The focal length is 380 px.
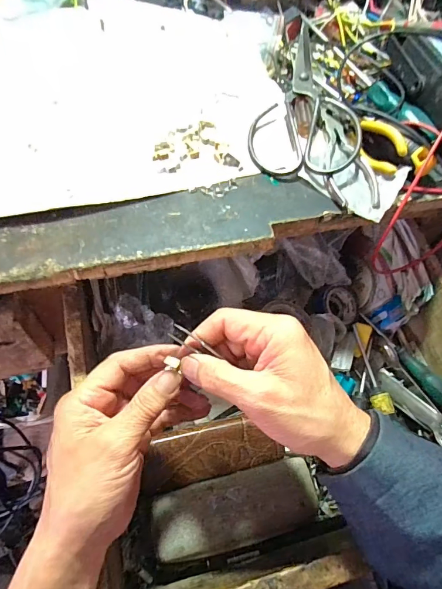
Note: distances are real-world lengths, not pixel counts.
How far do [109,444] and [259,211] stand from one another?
0.699 ft

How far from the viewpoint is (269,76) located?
1.372 ft

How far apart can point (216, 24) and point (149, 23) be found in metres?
0.08

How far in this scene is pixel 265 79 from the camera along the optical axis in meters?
0.41

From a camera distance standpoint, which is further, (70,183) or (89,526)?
(70,183)

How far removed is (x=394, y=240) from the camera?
1.434 feet

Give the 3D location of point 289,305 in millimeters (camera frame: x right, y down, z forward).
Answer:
(80, 13, 443)

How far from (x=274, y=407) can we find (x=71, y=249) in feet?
0.61

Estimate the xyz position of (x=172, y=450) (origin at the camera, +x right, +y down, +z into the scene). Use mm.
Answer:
(-46, 148, 360)

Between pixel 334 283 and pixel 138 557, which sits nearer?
pixel 138 557

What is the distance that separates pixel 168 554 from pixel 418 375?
310mm

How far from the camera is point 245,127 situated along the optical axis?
37.2 centimetres

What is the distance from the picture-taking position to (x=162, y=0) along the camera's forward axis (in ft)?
1.55

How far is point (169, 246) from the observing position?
0.971ft

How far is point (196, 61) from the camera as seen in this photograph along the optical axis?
1.354 ft

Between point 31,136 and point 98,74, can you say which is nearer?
point 31,136

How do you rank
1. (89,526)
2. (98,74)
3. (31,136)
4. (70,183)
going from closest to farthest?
(89,526)
(70,183)
(31,136)
(98,74)

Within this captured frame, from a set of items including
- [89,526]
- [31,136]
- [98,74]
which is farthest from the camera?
[98,74]

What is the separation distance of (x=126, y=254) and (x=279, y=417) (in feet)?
0.53

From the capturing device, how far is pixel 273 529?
0.34 metres

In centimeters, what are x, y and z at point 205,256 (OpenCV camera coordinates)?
(-1.3, -3.1, 30.6)

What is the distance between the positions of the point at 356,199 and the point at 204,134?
0.15 metres

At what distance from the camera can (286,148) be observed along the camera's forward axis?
36.6 cm
